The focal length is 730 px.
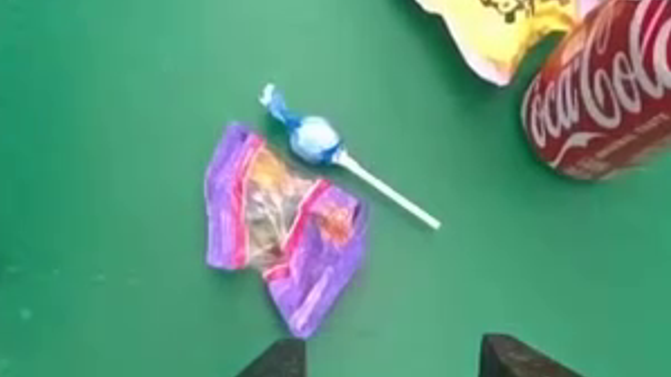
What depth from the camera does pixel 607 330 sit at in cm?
32.8

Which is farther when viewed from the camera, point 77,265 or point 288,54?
point 288,54

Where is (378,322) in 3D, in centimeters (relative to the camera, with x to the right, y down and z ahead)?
(1.9, 5.9, 31.7)

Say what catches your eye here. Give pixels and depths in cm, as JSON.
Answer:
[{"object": "blue-headed lollipop", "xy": [319, 142], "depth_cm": 31.8}, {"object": "purple foil wrapper", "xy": [283, 225], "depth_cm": 31.0}]

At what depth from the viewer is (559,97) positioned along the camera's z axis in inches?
11.80

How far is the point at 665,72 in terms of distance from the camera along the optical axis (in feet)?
0.791

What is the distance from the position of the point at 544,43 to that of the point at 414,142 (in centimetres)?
8.1

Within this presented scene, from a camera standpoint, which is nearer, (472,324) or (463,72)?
(472,324)

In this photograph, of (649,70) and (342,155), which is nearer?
(649,70)

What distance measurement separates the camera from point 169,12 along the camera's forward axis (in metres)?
0.340

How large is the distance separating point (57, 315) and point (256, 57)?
0.145 m

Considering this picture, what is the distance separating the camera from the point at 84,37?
1.092 feet

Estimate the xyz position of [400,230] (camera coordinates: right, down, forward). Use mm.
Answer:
(29, 19, 328)

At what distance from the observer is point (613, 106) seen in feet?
0.886

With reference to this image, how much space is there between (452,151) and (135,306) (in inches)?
6.24

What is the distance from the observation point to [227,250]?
0.302 m

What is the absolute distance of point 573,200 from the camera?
341 millimetres
